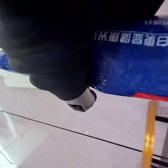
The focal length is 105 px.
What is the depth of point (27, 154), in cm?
77.7
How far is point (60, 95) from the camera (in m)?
0.076
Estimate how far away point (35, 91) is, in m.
0.439
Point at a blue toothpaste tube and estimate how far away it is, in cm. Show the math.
Location: (146, 66)
Endpoints: (145, 20), (145, 98)
Size in pixels = 98 − 20 = 78 px
Physical size ≈ 4.8 cm
Depth = focal length × physical size / size in pixels = 105 × 4.8 / 78 = 6.5 cm
